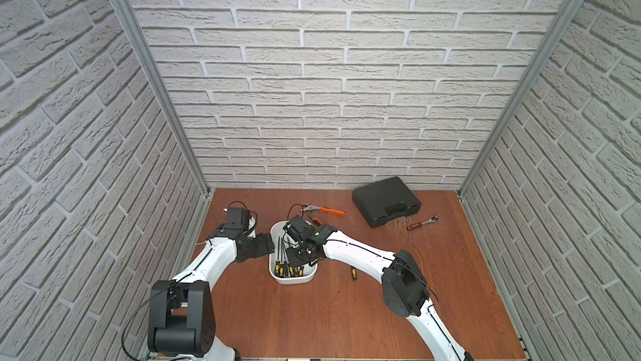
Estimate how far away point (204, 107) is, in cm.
96.8
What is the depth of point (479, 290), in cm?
93.8
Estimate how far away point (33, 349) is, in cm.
52.1
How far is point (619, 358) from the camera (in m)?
0.614
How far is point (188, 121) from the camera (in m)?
1.006
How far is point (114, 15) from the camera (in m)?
0.718
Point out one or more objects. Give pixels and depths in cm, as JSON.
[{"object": "black plastic tool case", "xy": [380, 202], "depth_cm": 113.2}, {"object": "red handled ratchet wrench", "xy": [435, 217], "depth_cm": 111.3}, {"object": "orange handled pliers", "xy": [310, 207], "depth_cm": 116.1}]
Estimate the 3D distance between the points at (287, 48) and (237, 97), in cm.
24.2
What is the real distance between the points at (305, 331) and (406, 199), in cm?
65.7
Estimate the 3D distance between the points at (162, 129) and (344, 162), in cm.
69.1
